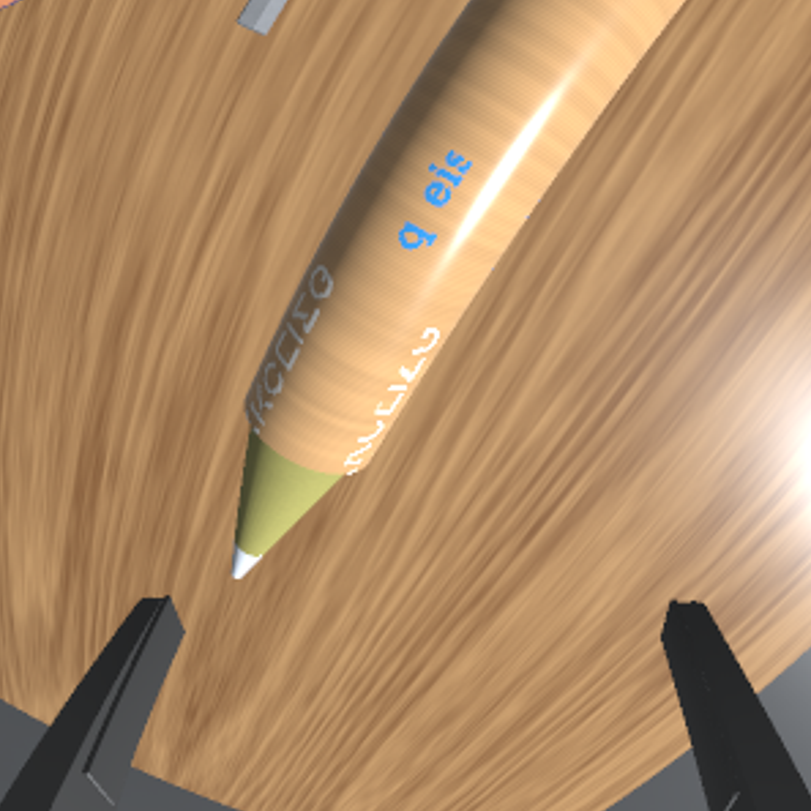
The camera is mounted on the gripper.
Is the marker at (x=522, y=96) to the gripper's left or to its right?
right
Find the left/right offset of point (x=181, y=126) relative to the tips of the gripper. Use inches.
1.0 in left
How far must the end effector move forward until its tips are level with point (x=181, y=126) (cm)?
1.0 cm
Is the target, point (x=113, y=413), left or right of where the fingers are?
left
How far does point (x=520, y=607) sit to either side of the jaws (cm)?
1.7 cm right
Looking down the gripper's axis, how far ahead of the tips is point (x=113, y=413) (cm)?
1.0 cm
